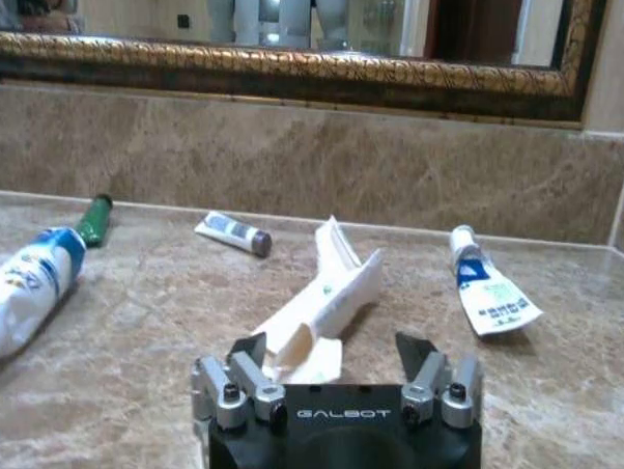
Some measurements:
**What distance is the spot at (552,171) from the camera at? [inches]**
18.8 in

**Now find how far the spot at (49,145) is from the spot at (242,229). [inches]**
13.7 in

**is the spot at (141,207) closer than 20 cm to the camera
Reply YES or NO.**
NO

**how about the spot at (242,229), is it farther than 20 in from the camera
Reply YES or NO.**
NO

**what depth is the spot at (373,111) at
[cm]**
47.8 cm

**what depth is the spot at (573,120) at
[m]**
0.465 m

